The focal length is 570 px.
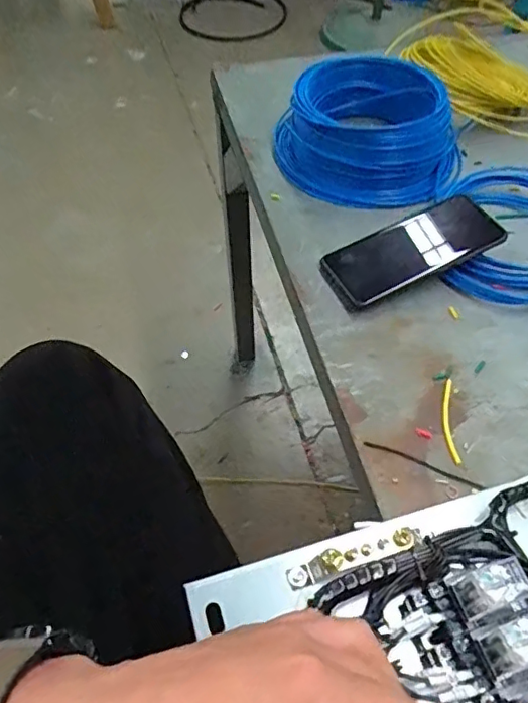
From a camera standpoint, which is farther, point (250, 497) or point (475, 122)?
point (250, 497)

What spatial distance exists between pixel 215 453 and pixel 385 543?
2.582 ft

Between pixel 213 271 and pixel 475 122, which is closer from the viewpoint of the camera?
pixel 475 122

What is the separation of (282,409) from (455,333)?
707mm

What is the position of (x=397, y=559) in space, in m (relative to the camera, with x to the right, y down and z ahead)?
(0.084, 0.131, 0.356)

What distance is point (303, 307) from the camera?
533 mm

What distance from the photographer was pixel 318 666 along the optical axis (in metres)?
0.219

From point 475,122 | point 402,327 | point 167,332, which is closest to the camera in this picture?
point 402,327

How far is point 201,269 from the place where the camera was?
172.6 centimetres

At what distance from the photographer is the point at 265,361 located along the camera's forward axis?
1.240 meters

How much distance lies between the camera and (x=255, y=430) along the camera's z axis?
45.86 inches

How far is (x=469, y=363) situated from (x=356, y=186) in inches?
9.96

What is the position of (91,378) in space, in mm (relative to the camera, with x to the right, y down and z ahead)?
(-163, 25, 534)

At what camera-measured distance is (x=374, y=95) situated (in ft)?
2.231

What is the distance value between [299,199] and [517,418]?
0.323 m

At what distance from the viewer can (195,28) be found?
2350 mm

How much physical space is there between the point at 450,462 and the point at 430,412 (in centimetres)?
4.5

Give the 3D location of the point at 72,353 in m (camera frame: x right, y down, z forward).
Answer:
(-0.177, 0.001, 0.520)

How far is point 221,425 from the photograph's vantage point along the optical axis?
1.173 m

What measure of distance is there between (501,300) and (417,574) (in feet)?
0.951

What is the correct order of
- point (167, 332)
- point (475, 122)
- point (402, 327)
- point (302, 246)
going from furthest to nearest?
1. point (167, 332)
2. point (475, 122)
3. point (302, 246)
4. point (402, 327)

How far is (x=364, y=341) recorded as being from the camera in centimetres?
50.4

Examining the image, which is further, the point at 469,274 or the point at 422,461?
the point at 469,274
